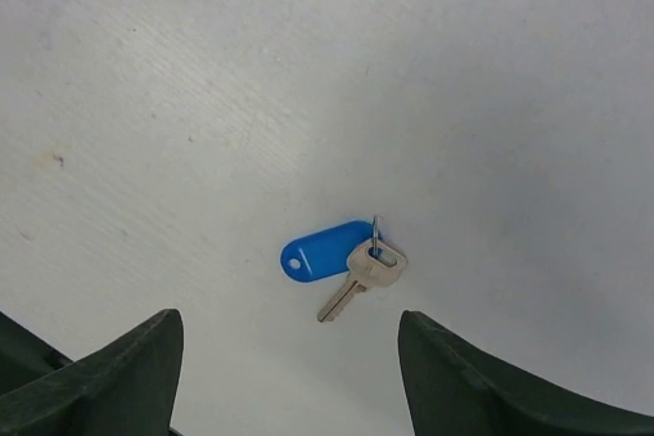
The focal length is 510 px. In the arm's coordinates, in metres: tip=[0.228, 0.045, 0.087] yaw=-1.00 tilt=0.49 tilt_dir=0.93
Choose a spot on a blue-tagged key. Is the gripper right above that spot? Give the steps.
Blue-tagged key: at (318, 256)
Going straight down, the gripper lands at: (329, 220)
Offset right in the image ≈ -0.004 m
Offset up in the image ≈ -0.018 m
Image right, in the arm's axes = (cos(yaw), sin(yaw)) = (cos(-1.00), sin(-1.00)) = (0.540, -0.841)
Image up, in the arm's axes = (-sin(yaw), cos(yaw)) = (0.841, 0.540)
Move = offset right * image right + offset up * image up = -0.004 * (0.540, -0.841) + (-0.018) * (0.841, 0.540) = (-0.017, -0.006) m
Goal = tip + move = (0.228, 0.045) + (-0.017, -0.006) = (0.211, 0.039) m
Distance to move = sqrt((-0.017)^2 + (-0.006)^2) = 0.018 m
Lined up (within 0.02 m)? 0.018 < 0.02, so yes
